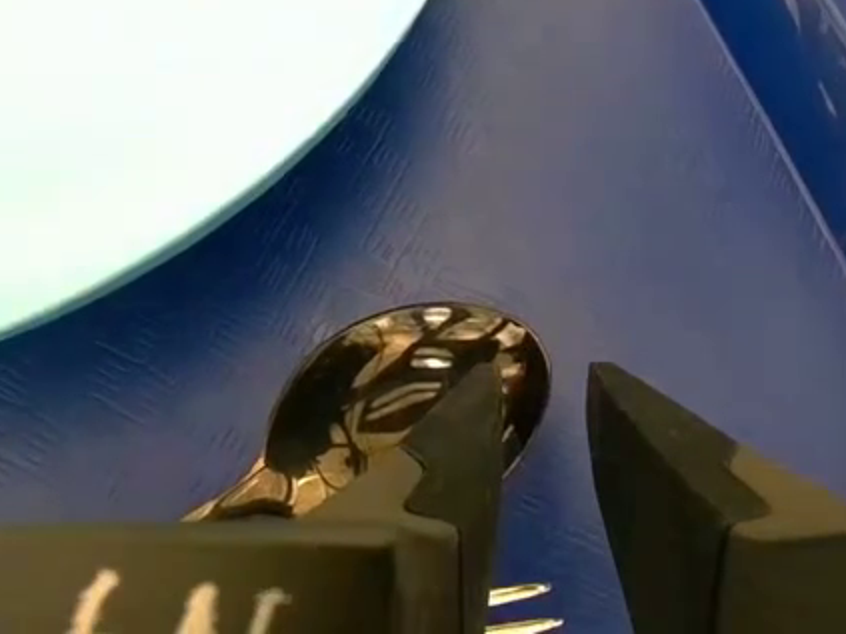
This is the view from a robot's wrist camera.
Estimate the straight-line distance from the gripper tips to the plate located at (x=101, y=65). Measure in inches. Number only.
4.6
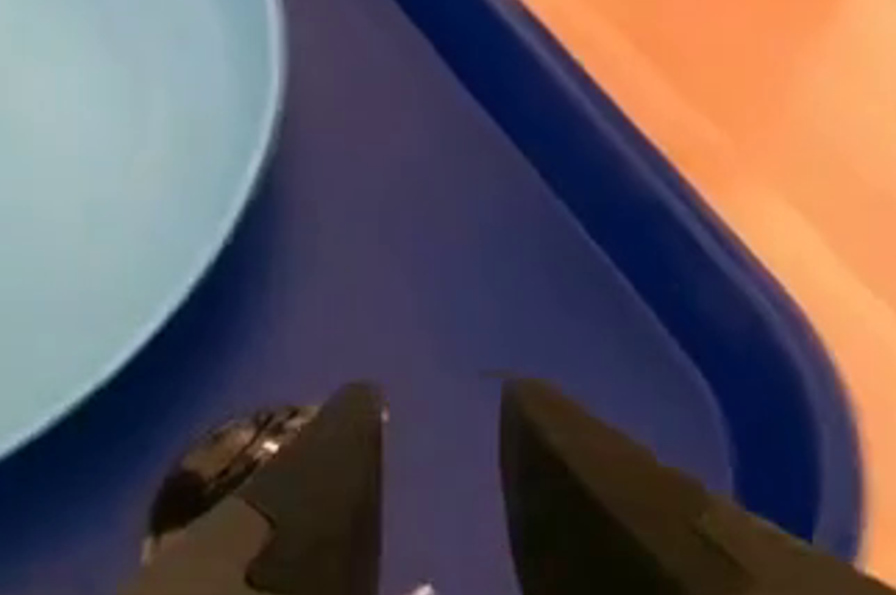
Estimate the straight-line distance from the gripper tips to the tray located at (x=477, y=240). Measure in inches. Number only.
5.5
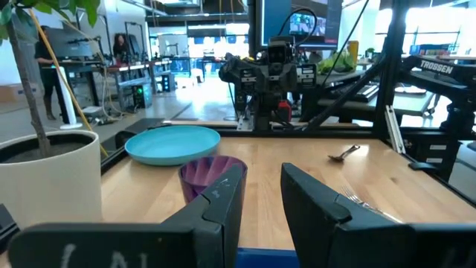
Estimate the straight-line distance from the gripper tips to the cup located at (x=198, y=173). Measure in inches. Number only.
8.8
